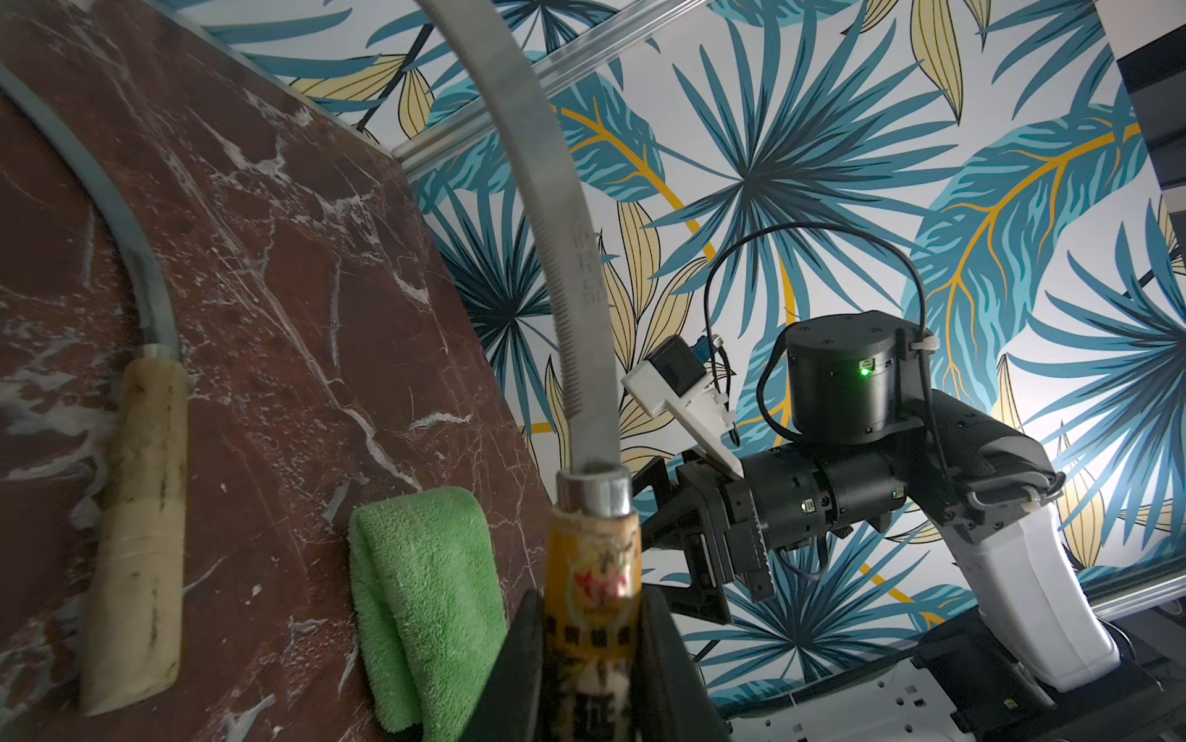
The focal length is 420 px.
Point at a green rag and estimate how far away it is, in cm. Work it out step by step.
Pixel: (426, 591)
Opposite edges: (359, 629), (502, 605)
Apparent span = sqrt((502 - 359)^2 + (629 - 605)^2) = 145 px
Actual span ≈ 9.0 cm
Depth = focal length * actual span / apparent span = 420 * 9.0 / 145 = 26.1 cm
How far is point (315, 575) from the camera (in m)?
0.24
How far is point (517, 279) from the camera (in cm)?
67.2
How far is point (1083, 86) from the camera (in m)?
0.56
